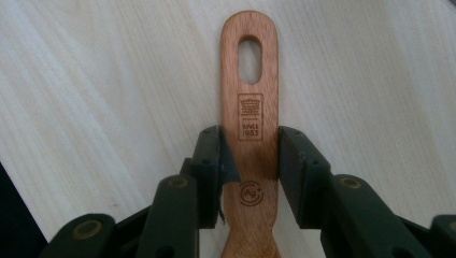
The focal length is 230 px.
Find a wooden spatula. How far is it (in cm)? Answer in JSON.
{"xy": [248, 100], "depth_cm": 8.5}
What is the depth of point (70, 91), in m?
0.11
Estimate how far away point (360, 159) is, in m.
0.12
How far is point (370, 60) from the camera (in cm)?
10.8
